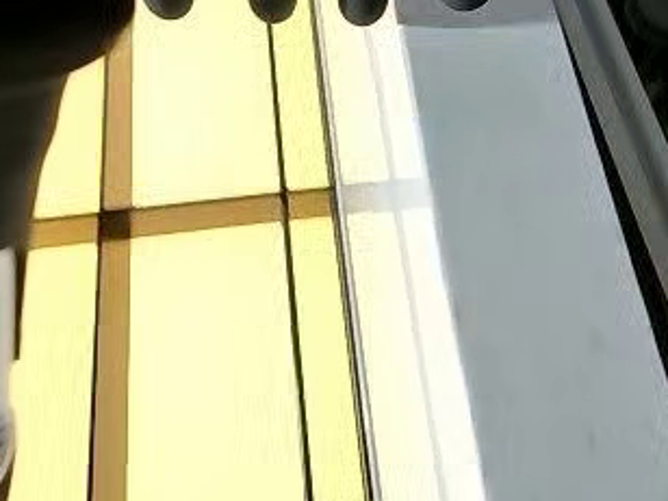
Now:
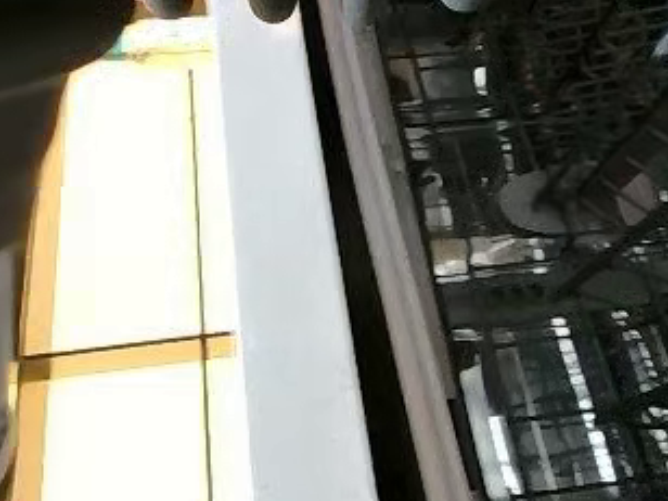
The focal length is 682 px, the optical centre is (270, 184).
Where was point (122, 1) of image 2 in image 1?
on the gripper
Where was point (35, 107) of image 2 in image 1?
on the gripper
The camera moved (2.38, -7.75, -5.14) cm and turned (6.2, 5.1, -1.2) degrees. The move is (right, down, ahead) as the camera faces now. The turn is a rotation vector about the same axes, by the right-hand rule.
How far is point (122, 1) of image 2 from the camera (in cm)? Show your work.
In image 1: it moves with the camera, so can't triangulate
Estimated depth ~ 6.6 cm
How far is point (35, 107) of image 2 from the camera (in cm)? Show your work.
In image 1: it moves with the camera, so can't triangulate
Estimated depth ~ 6.3 cm
